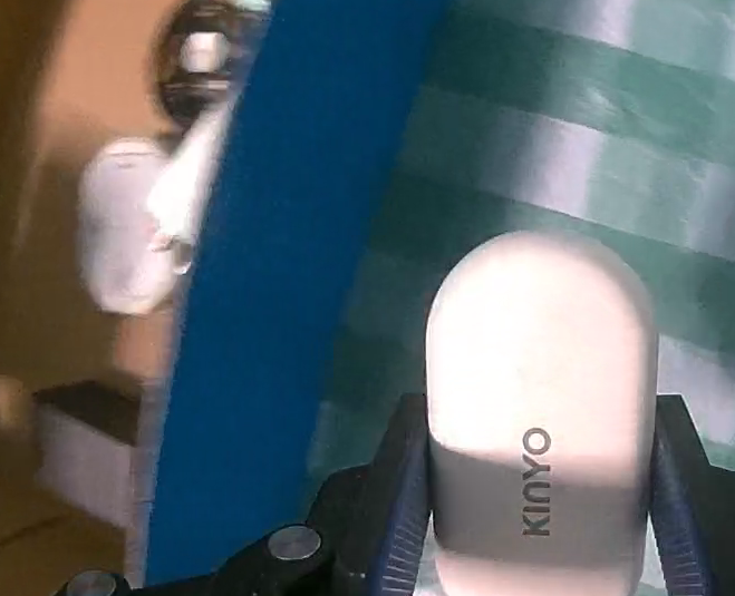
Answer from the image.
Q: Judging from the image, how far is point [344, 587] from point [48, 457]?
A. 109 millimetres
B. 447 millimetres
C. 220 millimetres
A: C
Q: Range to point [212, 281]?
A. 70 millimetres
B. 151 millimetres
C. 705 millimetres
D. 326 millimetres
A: B
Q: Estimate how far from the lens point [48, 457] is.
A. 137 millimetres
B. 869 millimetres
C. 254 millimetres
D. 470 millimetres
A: C
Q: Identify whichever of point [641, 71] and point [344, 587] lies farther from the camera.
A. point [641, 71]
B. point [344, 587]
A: A
